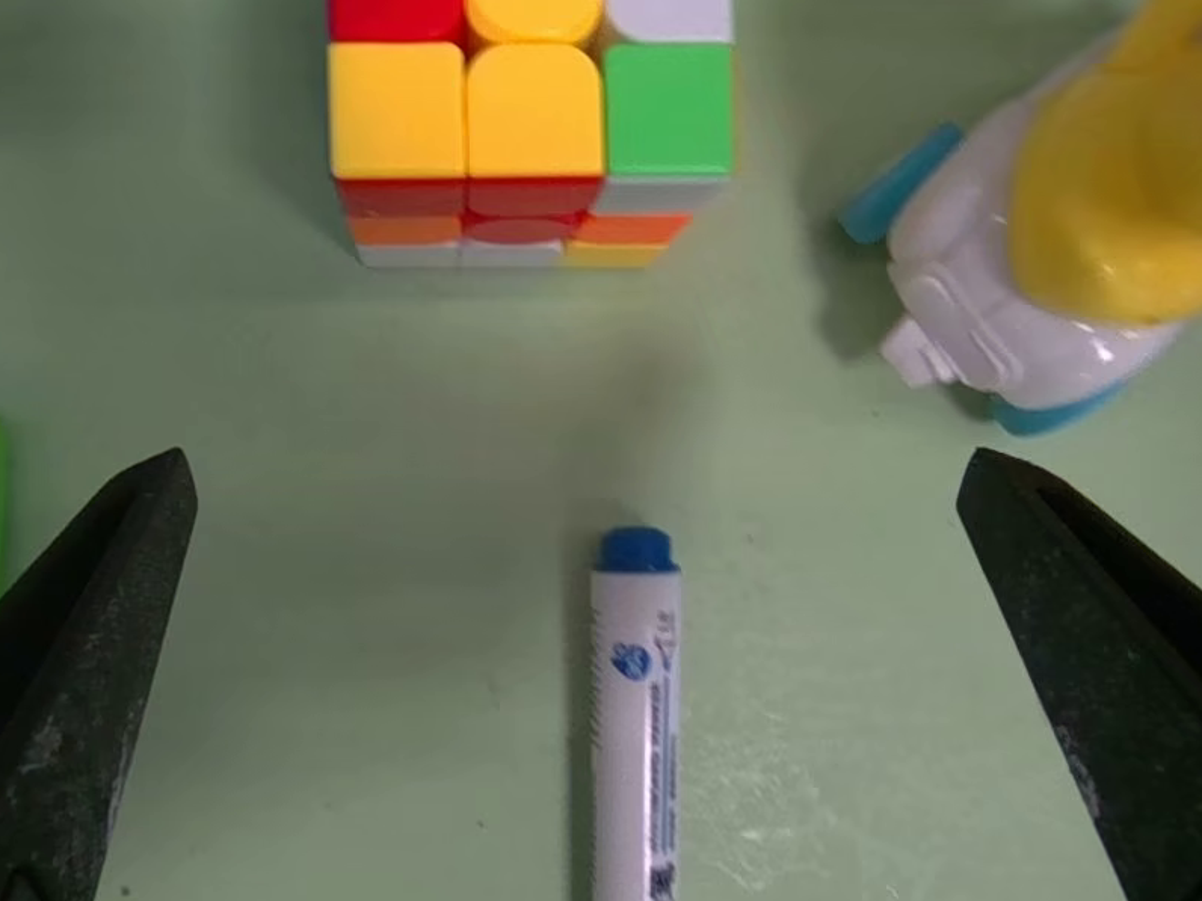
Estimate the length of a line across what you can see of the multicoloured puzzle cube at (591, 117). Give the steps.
Actual span ~ 5.4 cm
Endpoints: (331, 117), (733, 117)
Span in the image = 733 - 331 = 402 px
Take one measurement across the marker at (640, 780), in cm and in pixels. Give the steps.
Actual span ~ 1.5 cm
Endpoints: (594, 780), (677, 780)
Span in the image = 677 - 594 = 83 px
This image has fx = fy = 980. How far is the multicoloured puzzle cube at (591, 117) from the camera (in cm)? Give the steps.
Distance from the camera = focal length * actual span / span in the image = 980 * 5.4 / 402 = 13.2 cm
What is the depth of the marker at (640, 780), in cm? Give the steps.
Distance from the camera = focal length * actual span / span in the image = 980 * 1.5 / 83 = 17.7 cm
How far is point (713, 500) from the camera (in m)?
0.189
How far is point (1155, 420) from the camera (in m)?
0.194
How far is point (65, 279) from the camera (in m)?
0.181
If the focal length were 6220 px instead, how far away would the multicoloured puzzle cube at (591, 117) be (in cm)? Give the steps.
Distance from the camera = focal length * actual span / span in the image = 6220 * 5.4 / 402 = 83.6 cm
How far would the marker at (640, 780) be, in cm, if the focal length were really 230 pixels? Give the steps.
Distance from the camera = focal length * actual span / span in the image = 230 * 1.5 / 83 = 4.2 cm
